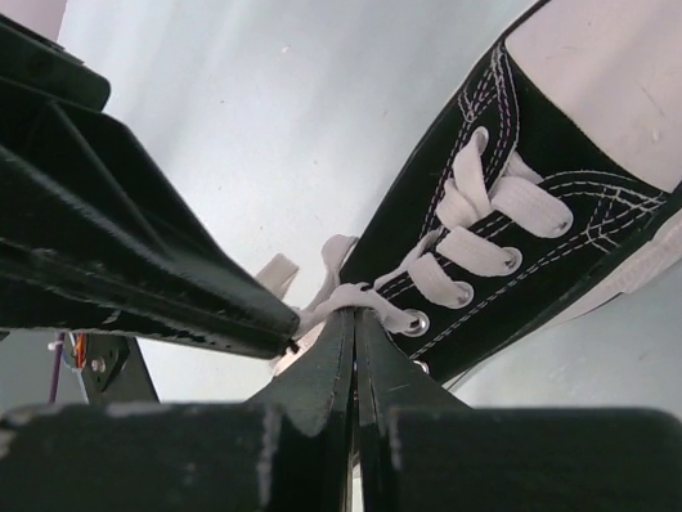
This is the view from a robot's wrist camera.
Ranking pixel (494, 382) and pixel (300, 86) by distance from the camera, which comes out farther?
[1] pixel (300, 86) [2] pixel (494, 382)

1

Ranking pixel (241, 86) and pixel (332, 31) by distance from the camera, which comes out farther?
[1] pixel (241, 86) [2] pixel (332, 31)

1

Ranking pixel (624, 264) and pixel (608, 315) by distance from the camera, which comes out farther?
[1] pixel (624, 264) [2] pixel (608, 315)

2

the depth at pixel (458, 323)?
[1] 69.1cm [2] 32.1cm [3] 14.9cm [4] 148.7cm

3

